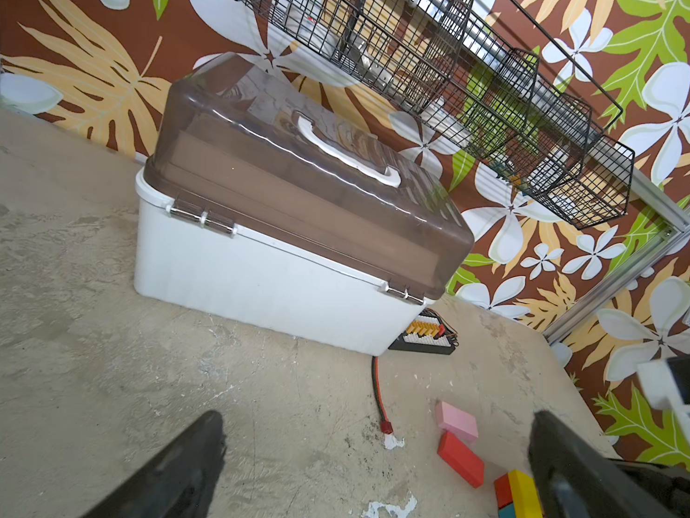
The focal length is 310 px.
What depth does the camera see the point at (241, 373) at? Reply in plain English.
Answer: The point at (241, 373) appears at a camera distance of 349 mm.
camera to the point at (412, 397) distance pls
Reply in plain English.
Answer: Relative to the camera, the point at (412, 397) sits at a depth of 433 mm.
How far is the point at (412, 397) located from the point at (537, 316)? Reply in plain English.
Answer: The point at (412, 397) and the point at (537, 316) are 570 mm apart.
